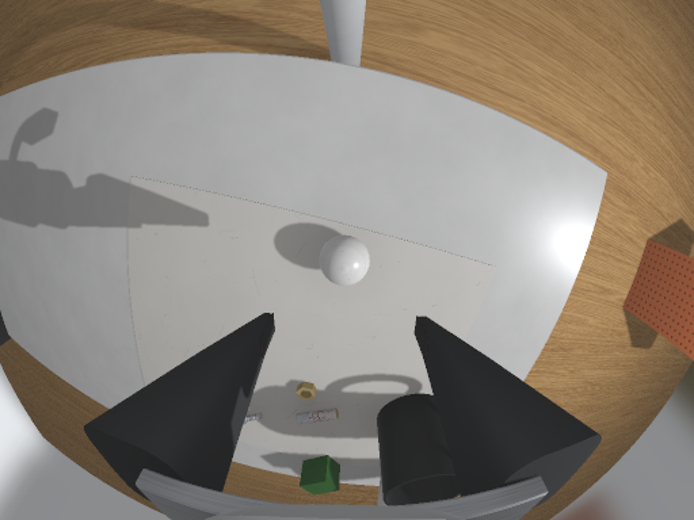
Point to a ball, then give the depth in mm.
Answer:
(344, 260), 205 mm

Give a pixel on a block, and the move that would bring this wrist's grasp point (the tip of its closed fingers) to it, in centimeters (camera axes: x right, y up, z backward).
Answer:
(320, 475), offset (-3.5, -26.1, -17.1)

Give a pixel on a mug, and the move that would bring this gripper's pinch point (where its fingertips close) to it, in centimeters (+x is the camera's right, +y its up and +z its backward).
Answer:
(414, 452), offset (6.4, -15.0, -8.4)

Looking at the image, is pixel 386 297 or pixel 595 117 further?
pixel 595 117

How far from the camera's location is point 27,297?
278 millimetres

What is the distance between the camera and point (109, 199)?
22.9 cm

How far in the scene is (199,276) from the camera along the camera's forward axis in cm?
25.3

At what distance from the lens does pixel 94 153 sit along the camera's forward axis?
21.1cm

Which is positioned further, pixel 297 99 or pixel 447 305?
pixel 447 305

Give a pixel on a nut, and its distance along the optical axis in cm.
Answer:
(307,393), 29.3 cm

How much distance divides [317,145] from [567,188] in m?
0.25

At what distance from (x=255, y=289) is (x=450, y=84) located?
0.98 metres

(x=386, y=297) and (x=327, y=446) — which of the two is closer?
(x=386, y=297)

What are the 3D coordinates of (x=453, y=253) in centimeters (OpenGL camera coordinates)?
(9.5, 0.5, -24.3)

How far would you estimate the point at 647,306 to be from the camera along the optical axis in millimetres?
928

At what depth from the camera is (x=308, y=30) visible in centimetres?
77.7

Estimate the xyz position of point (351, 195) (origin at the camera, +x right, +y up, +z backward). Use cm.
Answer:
(0.4, 5.3, -22.9)

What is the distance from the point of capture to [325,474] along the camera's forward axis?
0.31 meters

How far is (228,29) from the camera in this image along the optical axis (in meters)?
0.76

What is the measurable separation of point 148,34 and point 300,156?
1314 millimetres

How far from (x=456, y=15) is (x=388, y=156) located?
1053 millimetres
